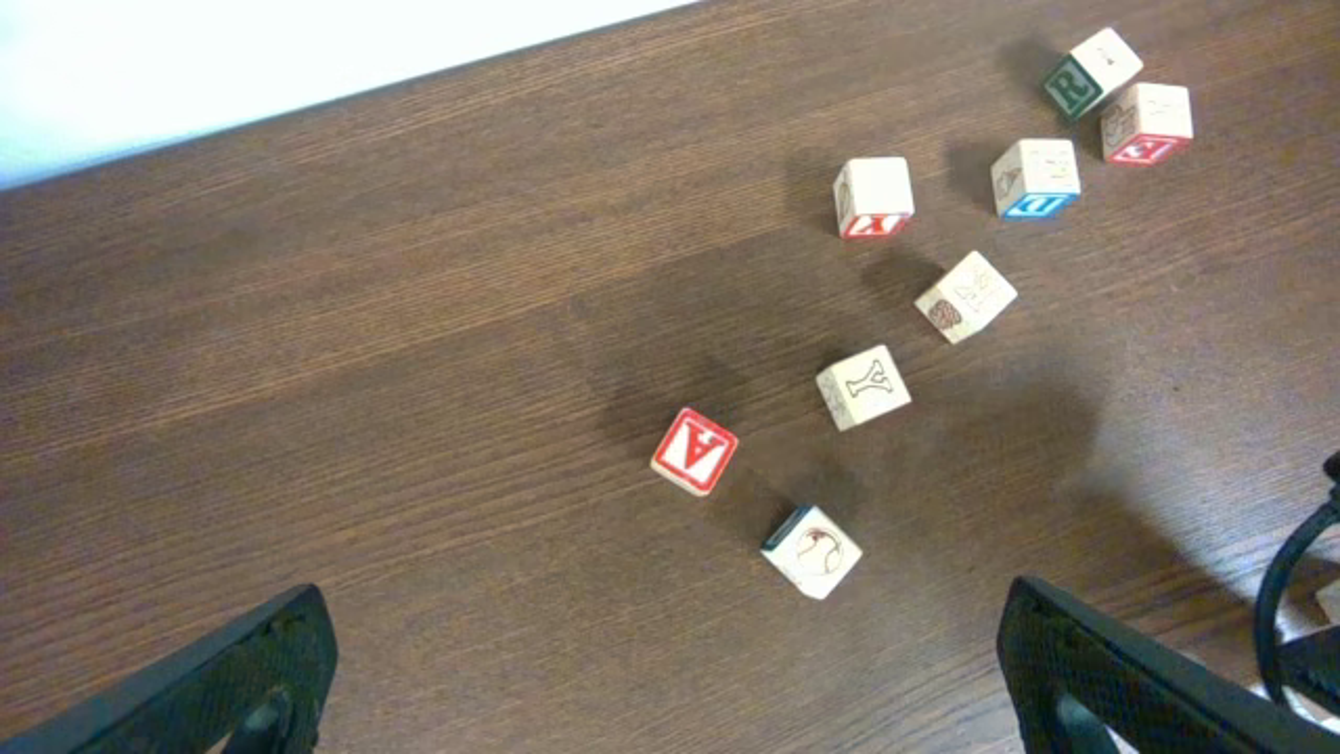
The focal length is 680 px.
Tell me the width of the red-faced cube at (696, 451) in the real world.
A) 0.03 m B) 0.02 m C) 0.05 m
A
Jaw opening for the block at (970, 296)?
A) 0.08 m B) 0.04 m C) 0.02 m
B
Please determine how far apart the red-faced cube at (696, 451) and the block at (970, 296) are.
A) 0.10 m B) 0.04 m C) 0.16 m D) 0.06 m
C
